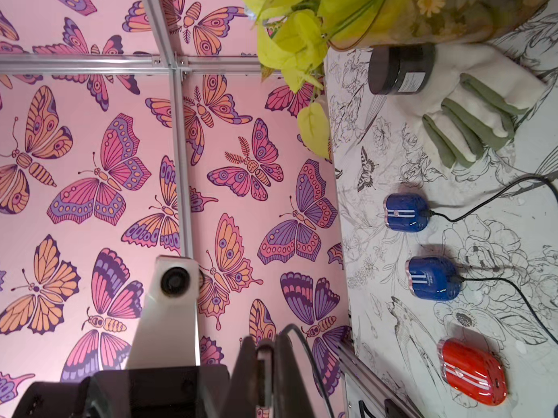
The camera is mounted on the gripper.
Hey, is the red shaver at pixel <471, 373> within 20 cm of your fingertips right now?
no
